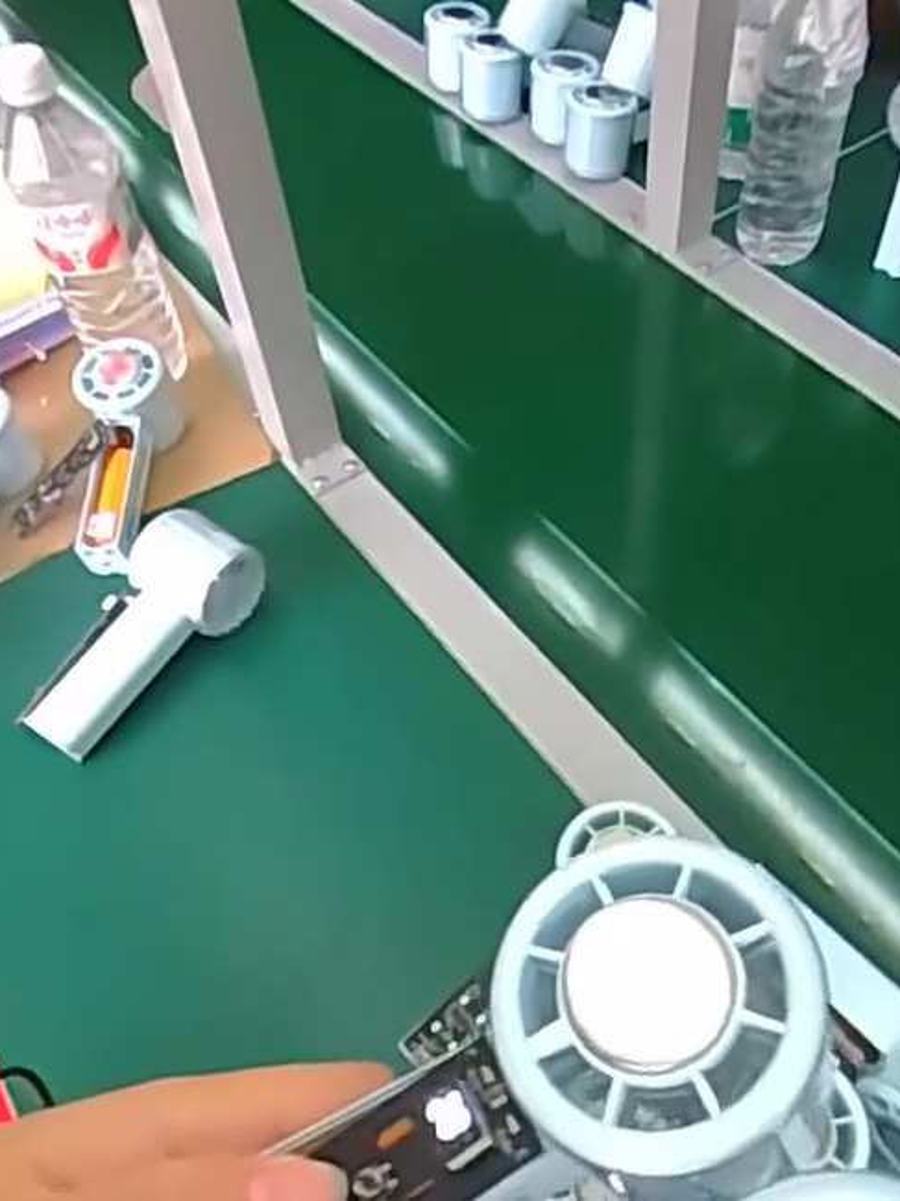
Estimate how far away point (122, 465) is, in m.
0.66
